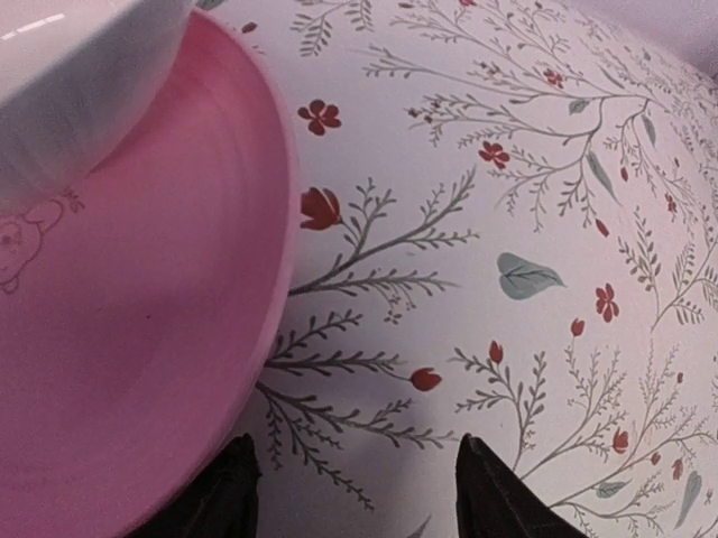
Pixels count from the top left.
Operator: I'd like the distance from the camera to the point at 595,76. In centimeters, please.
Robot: I'd estimate 20 cm.
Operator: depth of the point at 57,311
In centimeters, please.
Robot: It's about 9 cm away.
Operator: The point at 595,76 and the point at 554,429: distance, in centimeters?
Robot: approx 22 cm
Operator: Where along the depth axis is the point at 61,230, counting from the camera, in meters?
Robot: The point at 61,230 sits about 0.10 m away.
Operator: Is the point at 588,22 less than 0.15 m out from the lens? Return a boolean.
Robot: false
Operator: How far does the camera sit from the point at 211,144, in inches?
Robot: The point at 211,144 sits about 5 in away.
